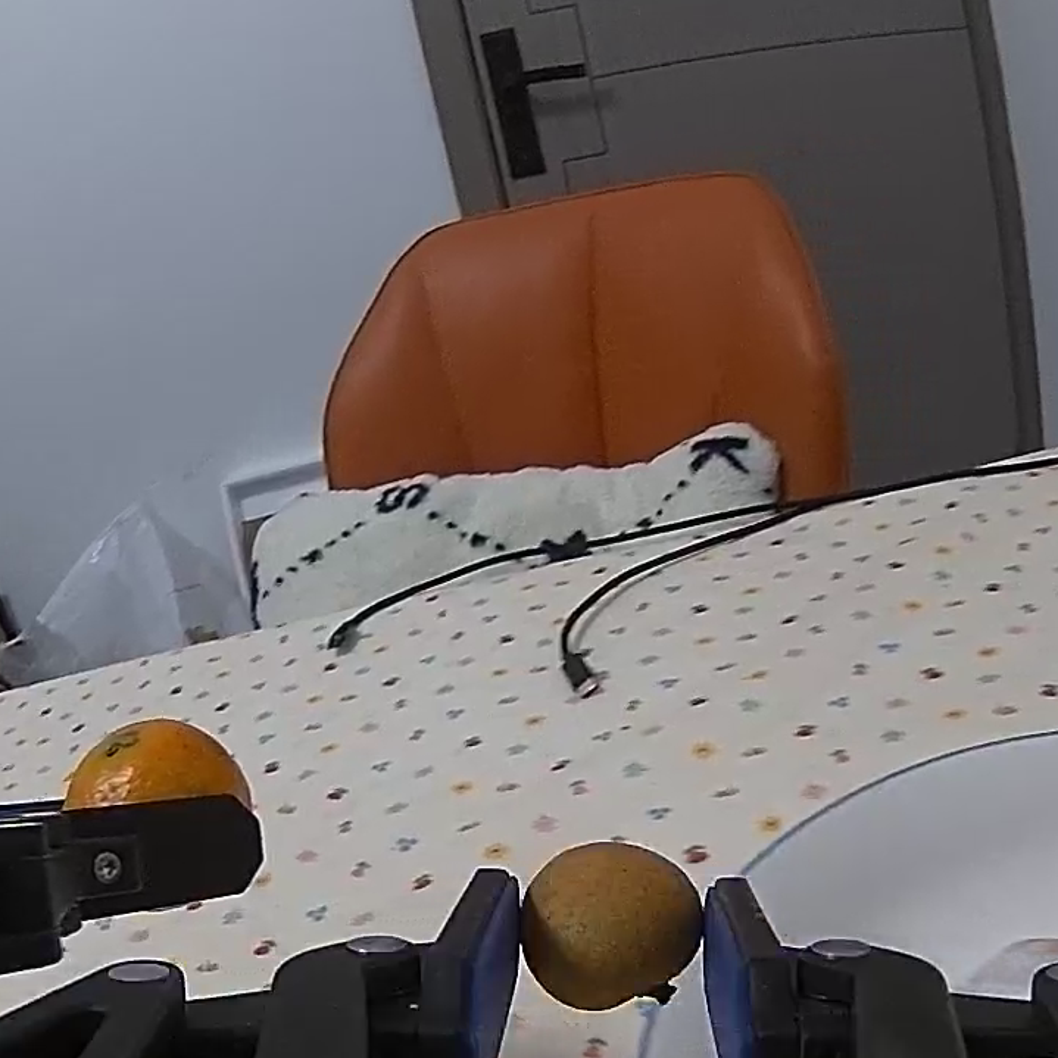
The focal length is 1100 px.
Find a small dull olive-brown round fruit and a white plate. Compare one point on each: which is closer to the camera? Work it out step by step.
Small dull olive-brown round fruit: pixel (606, 914), depth: about 12.9 cm
White plate: pixel (983, 848), depth: about 27.5 cm
Compare the depths: 12.9 < 27.5
Closer: small dull olive-brown round fruit
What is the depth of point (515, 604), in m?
0.54
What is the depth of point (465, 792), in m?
0.40
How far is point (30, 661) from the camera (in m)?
1.63
